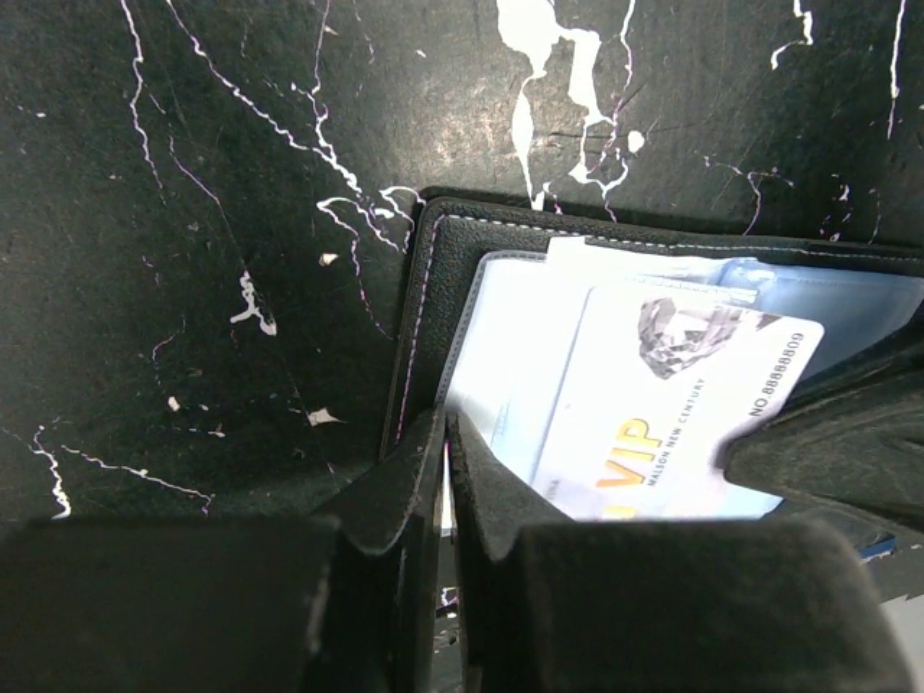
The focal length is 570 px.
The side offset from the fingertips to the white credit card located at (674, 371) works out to 6 centimetres to the right.
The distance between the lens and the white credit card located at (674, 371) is 14 centimetres.
